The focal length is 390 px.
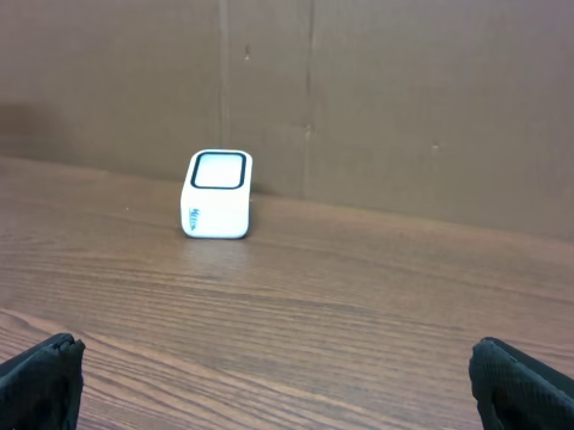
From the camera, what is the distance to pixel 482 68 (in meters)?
0.509

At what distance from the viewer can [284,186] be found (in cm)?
66.6

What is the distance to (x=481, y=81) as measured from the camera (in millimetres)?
516

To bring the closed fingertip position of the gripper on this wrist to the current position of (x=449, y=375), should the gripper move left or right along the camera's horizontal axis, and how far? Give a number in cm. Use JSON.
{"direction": "right", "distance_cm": 13.7}

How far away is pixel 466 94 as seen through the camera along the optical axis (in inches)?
20.75

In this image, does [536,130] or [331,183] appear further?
[331,183]

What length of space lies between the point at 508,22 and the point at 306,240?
0.377 metres

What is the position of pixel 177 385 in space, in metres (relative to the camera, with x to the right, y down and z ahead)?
(-0.087, 0.136, 0.307)

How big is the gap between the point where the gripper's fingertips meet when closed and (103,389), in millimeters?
270

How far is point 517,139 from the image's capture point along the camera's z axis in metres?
0.531

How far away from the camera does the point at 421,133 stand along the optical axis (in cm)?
56.5

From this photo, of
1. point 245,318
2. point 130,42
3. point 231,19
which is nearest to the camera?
point 245,318

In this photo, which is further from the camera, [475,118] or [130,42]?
[130,42]

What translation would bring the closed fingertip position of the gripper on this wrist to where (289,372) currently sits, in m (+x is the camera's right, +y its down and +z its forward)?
(0.003, 0.097, 0.229)

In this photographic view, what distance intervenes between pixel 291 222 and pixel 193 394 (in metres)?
0.318

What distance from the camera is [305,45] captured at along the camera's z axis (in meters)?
0.562

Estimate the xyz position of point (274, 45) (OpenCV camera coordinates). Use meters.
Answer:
(-0.019, -0.252, 0.575)

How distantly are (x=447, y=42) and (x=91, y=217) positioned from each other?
55.5cm

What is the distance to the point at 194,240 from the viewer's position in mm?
519

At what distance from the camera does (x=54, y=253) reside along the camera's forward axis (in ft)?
1.558

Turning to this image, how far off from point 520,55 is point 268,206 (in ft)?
1.328

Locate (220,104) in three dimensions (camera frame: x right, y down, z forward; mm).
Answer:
(-110, -183, 639)

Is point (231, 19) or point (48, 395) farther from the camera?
point (231, 19)

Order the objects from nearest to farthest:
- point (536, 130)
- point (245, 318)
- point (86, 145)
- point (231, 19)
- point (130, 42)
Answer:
point (245, 318), point (536, 130), point (231, 19), point (130, 42), point (86, 145)

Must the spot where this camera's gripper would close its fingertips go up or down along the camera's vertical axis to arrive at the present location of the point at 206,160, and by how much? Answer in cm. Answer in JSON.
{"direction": "up", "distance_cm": 11.3}

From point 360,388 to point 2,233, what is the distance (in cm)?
50.1

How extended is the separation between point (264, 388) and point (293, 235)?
0.259m
